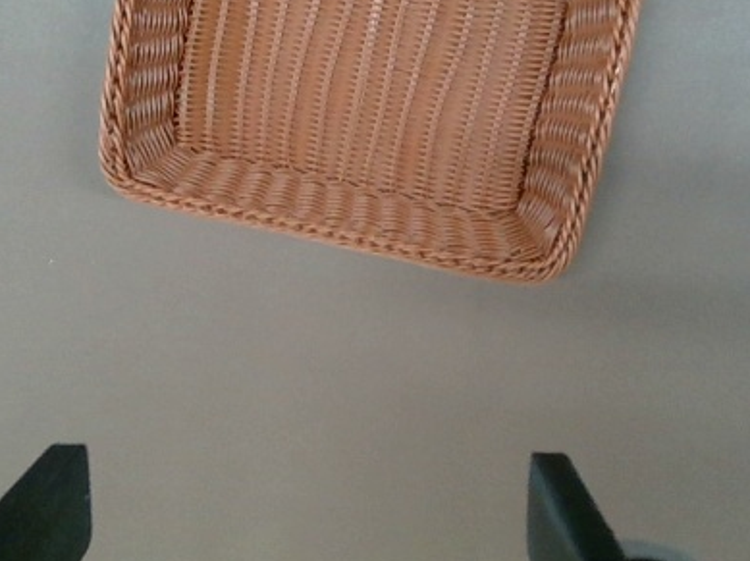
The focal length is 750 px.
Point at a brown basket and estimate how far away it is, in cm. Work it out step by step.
Position in the image: (361, 62)
Endpoints: (116, 8), (611, 116)
Span in the image = sqrt((611 - 116)^2 + (116 - 8)^2) = 507 px
True span ≈ 34.3 cm
Depth = focal length * true span / span in the image = 750 * 34.3 / 507 = 50.7 cm
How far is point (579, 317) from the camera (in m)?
0.601
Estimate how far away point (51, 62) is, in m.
0.576
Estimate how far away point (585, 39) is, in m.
0.524
